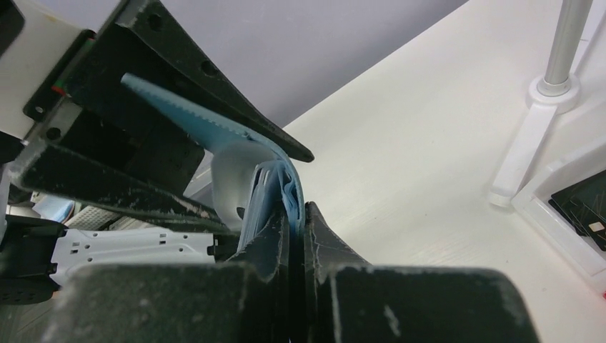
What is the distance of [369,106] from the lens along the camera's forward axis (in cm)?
59.6

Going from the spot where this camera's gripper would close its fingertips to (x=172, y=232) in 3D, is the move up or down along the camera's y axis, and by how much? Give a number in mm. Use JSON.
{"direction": "down", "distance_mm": 64}

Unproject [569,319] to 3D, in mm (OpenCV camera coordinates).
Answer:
(287, 158, 329)

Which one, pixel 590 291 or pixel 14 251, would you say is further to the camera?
pixel 14 251

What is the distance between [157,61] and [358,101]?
0.497 metres

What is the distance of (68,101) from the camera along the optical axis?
140 millimetres

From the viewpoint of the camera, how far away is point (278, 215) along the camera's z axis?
11.8 cm

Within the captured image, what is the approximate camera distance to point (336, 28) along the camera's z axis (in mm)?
599

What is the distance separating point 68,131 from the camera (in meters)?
0.140

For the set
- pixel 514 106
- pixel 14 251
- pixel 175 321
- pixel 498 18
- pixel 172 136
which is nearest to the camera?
pixel 175 321

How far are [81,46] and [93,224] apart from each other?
683mm

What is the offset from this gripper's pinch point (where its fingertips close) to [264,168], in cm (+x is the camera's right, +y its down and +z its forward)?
(-1.4, -1.8, -2.4)

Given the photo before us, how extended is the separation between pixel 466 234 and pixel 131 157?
1.343ft

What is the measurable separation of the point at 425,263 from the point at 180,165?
1.177ft

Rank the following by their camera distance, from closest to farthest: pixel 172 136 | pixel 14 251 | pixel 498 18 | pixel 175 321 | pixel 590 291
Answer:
pixel 175 321
pixel 172 136
pixel 590 291
pixel 14 251
pixel 498 18

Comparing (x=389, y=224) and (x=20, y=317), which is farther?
(x=20, y=317)

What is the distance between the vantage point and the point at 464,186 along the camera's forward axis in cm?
44.3

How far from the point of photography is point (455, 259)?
1.337ft

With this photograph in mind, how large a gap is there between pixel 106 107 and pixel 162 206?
56 mm

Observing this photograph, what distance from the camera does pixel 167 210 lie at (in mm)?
158

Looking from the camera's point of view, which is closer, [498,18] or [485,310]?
[485,310]

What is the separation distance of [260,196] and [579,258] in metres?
0.375

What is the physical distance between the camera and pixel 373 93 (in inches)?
23.81

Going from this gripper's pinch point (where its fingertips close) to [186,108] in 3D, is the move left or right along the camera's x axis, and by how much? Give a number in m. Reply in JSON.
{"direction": "left", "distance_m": 0.047}

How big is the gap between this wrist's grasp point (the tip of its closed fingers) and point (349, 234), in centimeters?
36.8

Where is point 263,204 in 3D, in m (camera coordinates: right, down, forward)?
(-0.014, 0.012, 0.117)

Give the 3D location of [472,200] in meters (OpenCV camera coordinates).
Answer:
(0.239, 0.039, 0.429)
